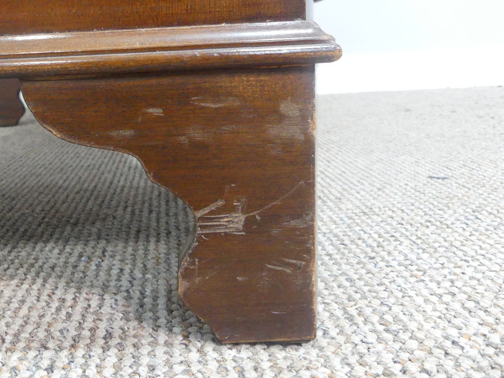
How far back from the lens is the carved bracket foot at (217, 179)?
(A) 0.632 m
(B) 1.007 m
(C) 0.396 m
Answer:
(C)
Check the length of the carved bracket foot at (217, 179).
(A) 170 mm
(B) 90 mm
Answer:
(A)
